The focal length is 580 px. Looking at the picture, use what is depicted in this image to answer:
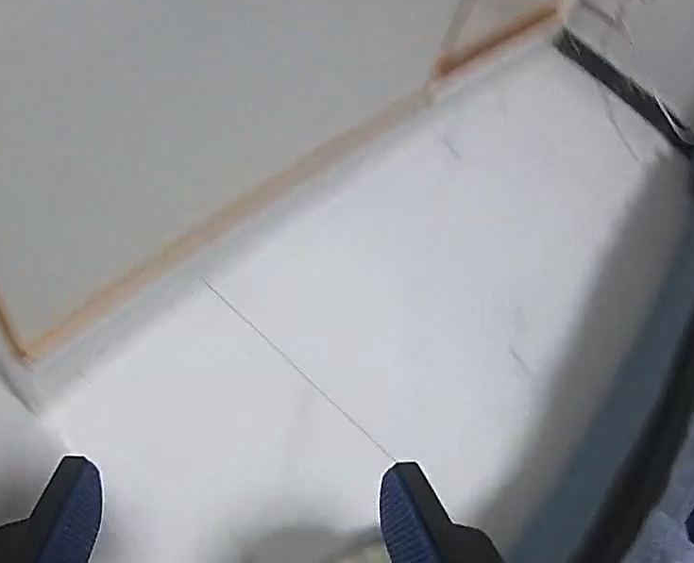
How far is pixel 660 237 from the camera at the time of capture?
1.169 meters

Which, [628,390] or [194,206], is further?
[628,390]

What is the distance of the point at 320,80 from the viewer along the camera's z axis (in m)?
0.659

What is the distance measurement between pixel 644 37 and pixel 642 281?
71.4 centimetres

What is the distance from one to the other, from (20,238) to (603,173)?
1203 millimetres

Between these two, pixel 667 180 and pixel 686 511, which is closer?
pixel 686 511

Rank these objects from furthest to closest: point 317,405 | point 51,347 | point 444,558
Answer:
point 317,405 > point 51,347 > point 444,558

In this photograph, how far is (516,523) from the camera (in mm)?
735

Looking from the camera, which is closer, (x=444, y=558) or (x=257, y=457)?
(x=444, y=558)

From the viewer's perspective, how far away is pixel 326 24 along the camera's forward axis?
1.907ft

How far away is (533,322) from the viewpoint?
0.935 m

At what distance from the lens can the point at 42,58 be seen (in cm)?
32.3

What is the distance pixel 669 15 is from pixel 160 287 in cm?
139.2

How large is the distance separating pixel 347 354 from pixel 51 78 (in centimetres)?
56.0

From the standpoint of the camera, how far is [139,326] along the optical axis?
0.713 metres

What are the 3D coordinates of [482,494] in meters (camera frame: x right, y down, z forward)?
(0.194, 0.284, 0.746)

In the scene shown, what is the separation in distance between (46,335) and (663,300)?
102.8 centimetres

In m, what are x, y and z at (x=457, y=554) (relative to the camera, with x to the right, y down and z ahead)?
(0.019, 0.042, 0.085)

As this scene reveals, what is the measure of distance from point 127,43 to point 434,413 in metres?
0.615

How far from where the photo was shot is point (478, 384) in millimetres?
840

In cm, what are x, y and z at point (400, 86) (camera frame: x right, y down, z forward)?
(9.1, -30.3, 87.3)

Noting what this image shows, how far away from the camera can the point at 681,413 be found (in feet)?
1.776

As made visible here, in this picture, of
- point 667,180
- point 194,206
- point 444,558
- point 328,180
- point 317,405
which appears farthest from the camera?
point 667,180
